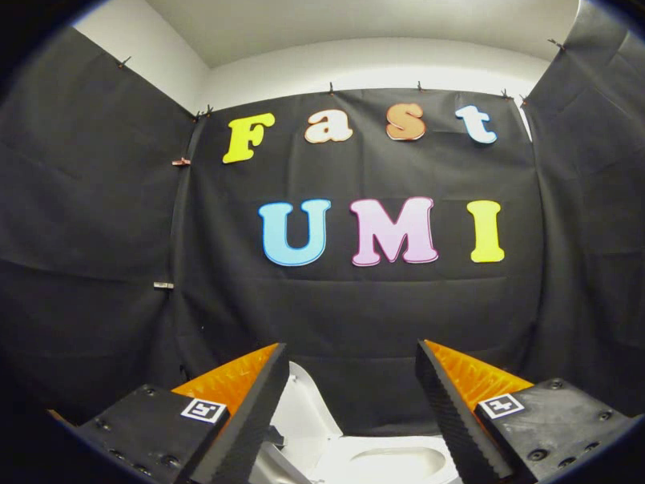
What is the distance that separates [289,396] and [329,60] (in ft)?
8.912

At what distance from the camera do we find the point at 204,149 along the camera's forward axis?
1.394 m

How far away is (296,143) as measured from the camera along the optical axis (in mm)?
1277

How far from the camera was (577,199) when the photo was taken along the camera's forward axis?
2.380 feet

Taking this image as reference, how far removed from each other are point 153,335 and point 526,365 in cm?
175.1

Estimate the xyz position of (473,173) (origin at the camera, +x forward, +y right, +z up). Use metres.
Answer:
(1.077, 0.722, 0.383)

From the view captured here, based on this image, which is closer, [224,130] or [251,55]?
[224,130]

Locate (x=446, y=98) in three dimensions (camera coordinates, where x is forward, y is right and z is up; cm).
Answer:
(126.0, 73.6, 102.2)

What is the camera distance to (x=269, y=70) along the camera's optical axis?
79.70 inches

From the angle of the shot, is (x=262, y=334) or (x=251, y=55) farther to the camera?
(x=251, y=55)

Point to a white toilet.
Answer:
(386, 469)

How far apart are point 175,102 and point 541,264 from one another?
2388mm

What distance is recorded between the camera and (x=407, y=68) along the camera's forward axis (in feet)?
5.298

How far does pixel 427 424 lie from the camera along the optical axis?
844 millimetres

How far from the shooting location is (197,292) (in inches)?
44.52

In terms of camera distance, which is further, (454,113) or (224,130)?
(224,130)

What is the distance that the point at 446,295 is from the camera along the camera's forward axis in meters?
0.940

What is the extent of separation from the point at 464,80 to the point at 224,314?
239.3 centimetres
